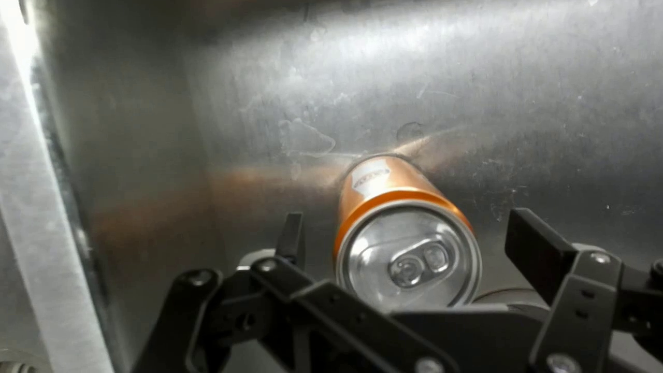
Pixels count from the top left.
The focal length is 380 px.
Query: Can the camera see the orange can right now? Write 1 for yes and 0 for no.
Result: 1
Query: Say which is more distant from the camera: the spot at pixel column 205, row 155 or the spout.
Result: not in the image
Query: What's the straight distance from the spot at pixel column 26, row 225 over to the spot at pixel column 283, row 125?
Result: 5.7 in
